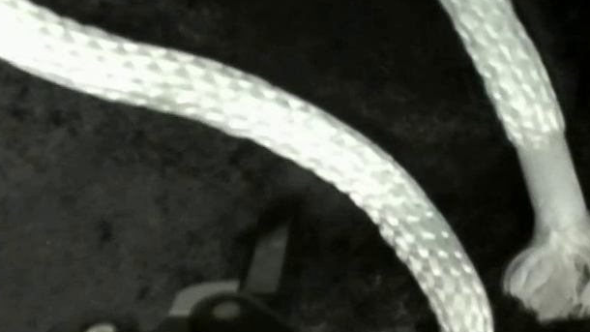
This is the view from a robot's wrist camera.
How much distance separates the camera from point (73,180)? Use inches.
6.9
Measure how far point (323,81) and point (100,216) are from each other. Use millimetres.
64
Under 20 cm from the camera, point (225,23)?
yes
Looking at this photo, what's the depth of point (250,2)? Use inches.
6.3
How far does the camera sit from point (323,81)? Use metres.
0.165
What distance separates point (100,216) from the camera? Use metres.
0.178
